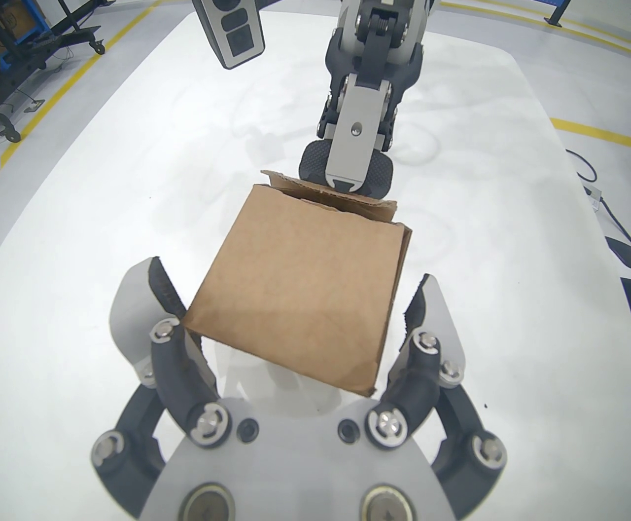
Does the carton surpass 39 millimeters in width? (yes/no)
Yes
depth from camera for the carton
Tell me briefly.
115 millimeters from the camera.
